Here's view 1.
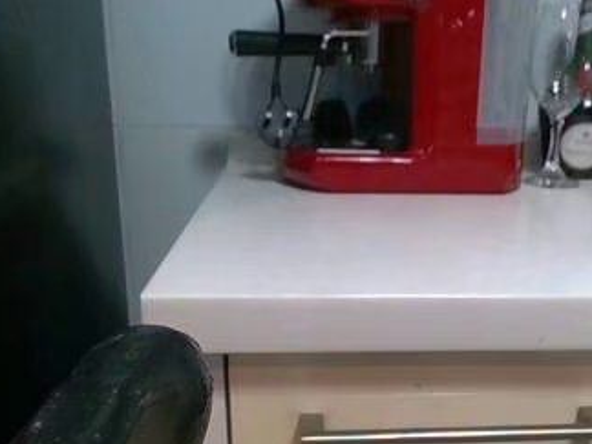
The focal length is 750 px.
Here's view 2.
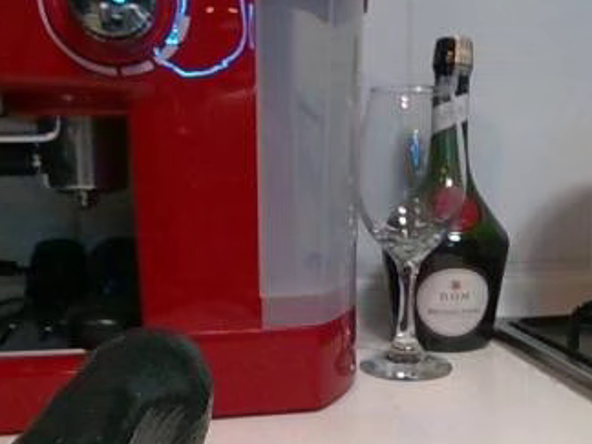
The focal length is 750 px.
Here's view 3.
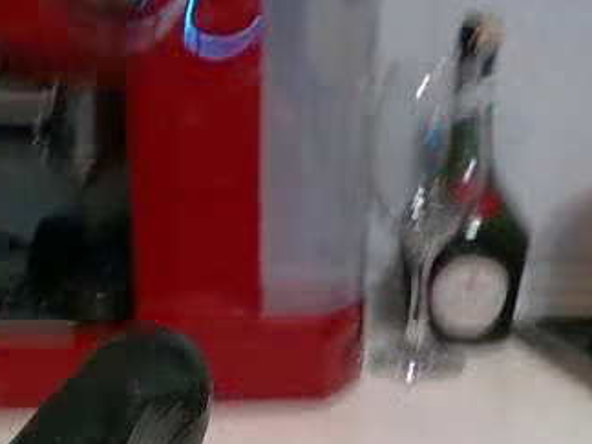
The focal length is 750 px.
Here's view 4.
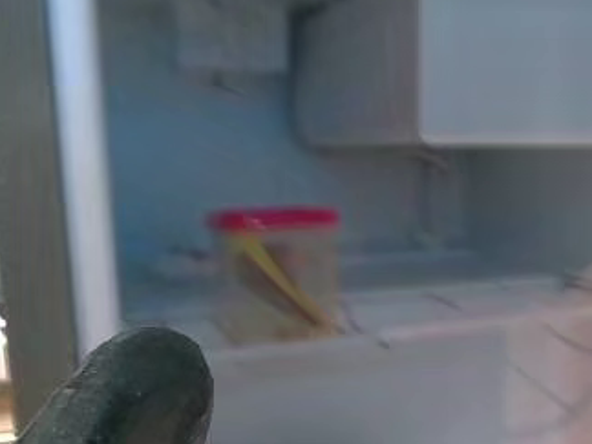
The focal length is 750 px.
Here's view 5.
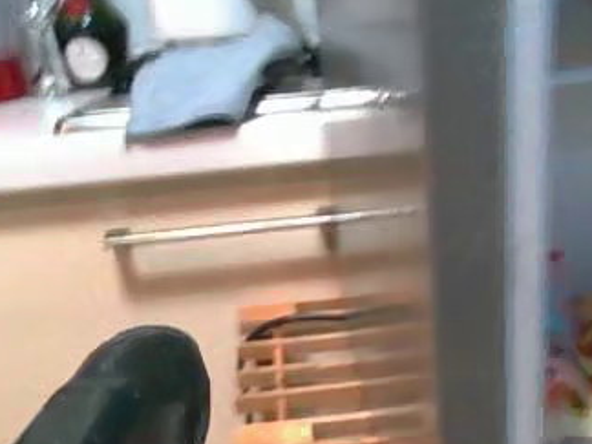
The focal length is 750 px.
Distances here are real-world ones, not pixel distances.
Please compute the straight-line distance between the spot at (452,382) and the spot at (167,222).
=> About 462 millimetres.
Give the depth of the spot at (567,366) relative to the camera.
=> About 368 millimetres.
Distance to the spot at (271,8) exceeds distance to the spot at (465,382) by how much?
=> About 683 millimetres.
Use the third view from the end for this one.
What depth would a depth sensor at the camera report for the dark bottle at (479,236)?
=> About 523 millimetres.
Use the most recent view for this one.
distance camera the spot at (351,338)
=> About 619 millimetres.
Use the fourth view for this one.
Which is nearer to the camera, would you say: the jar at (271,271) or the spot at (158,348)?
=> The spot at (158,348).
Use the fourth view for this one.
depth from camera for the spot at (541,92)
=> About 422 millimetres.
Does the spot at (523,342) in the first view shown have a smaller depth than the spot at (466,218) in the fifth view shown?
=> No.
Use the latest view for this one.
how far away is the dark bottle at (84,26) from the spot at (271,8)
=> About 274 millimetres.
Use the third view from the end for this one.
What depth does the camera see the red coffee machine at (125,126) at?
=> About 393 millimetres.
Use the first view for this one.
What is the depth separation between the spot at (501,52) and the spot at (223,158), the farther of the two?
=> About 225 millimetres.
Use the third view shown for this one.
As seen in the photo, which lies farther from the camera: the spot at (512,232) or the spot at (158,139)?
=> The spot at (512,232).
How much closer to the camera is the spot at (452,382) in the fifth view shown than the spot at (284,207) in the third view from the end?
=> 158 millimetres.
